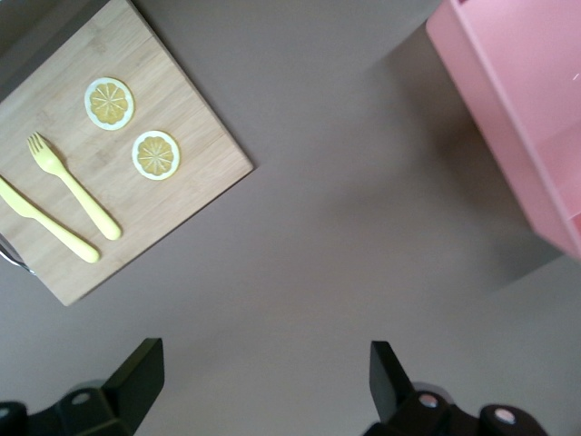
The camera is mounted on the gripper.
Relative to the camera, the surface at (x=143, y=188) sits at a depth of 0.439 metres.
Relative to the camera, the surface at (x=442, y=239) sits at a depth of 0.453 metres.
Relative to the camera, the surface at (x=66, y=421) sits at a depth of 0.095 metres.
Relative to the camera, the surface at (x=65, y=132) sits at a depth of 0.424 metres.
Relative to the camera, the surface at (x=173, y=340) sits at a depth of 0.507 metres.
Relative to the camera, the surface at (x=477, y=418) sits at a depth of 0.103 metres.
